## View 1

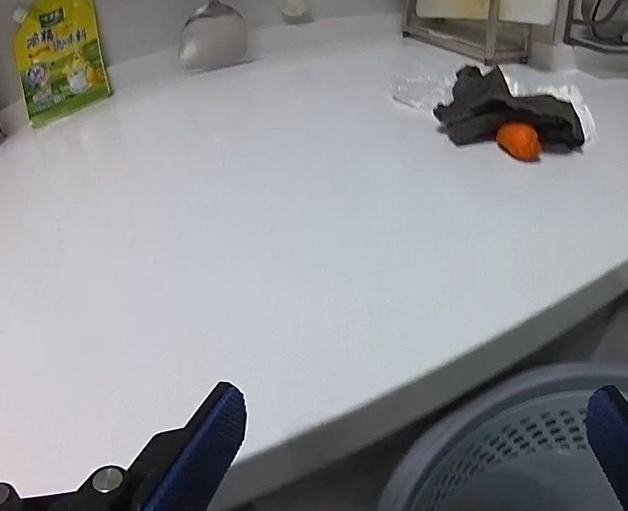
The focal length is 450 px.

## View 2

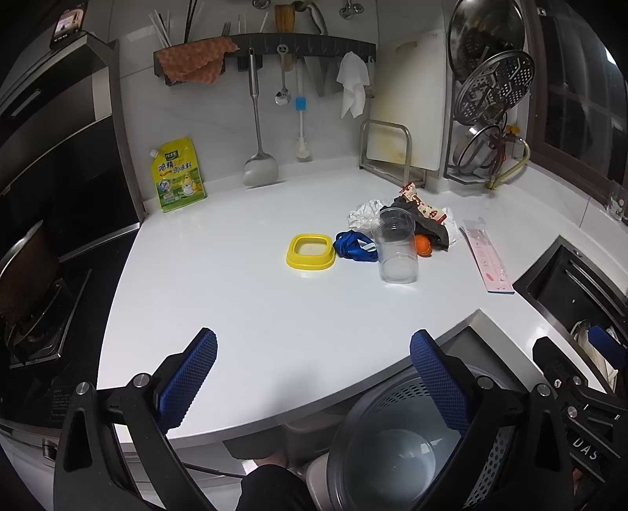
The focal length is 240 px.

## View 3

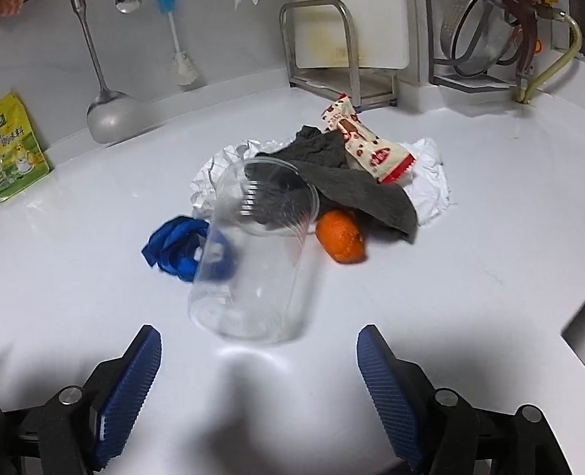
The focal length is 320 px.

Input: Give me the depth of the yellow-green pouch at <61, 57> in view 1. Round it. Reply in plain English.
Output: The distance between the lens and the yellow-green pouch at <61, 57> in view 1 is 50 cm.
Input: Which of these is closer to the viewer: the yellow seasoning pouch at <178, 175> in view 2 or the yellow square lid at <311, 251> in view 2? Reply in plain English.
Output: In the depth comparison of the yellow seasoning pouch at <178, 175> in view 2 and the yellow square lid at <311, 251> in view 2, the closer one is the yellow square lid.
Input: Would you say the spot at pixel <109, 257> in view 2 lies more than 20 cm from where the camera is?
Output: Yes
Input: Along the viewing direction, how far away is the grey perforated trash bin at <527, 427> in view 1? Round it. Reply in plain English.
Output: The grey perforated trash bin at <527, 427> in view 1 appears at a camera distance of 26 cm.
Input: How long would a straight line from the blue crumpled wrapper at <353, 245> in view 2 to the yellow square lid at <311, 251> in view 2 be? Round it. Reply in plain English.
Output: The blue crumpled wrapper at <353, 245> in view 2 and the yellow square lid at <311, 251> in view 2 sit about 6 cm from each other.
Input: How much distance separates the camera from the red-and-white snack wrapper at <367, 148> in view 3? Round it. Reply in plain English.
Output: The camera is separated from the red-and-white snack wrapper at <367, 148> in view 3 by 24 cm.
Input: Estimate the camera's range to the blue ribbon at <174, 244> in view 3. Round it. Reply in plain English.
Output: The blue ribbon at <174, 244> in view 3 lies at roughly 21 cm from the camera.
